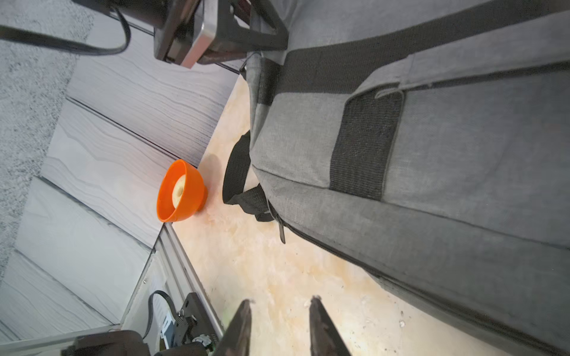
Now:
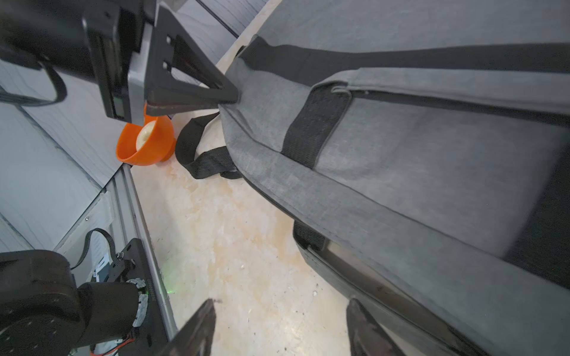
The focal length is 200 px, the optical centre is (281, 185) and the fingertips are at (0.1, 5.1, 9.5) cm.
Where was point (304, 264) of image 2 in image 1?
[377, 289]
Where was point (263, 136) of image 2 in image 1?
[302, 173]
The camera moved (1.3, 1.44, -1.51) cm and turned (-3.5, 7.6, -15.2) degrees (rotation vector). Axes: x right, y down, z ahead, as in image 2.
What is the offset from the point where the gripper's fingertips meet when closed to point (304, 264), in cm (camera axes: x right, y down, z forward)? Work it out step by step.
Match in image 1: (377, 289)
Lens distortion: small
Corrected for the turn = (377, 289) rotated by (3.5, -7.6, 15.2) degrees = (318, 286)
Shift in y = 286 - 264 = 22 px
Pixels from centre = 286 - 185 = 101 px
Depth = (focal length * move down - pixels from centre * move ahead) / shift = (200 * 1.44 - 101 * (-1.51)) / 22 = (288 - (-152.51)) / 22 = 440.51 / 22 = 20.0 cm
Right of the camera ~ 2.3 cm
Down from the camera ~ 7.4 cm
From the fingertips = (right, down, depth) - fingertips = (2.3, 7.4, 20.0) - (0.1, 5.1, 9.5) = (2.2, 2.3, 10.5) cm
Between the fingers? no
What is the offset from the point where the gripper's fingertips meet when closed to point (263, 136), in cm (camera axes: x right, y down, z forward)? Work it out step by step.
Match in image 1: (302, 173)
Lens distortion: small, but non-square pixels can throw off triangulation
Estimated depth ~ 17.7 cm
Right of the camera ~ -1.6 cm
Down from the camera ~ -4.0 cm
From the fingertips = (right, down, depth) - fingertips = (-1.6, -4.0, 17.7) - (0.1, 5.1, 9.5) = (-1.7, -9.1, 8.2) cm
Between the fingers? no
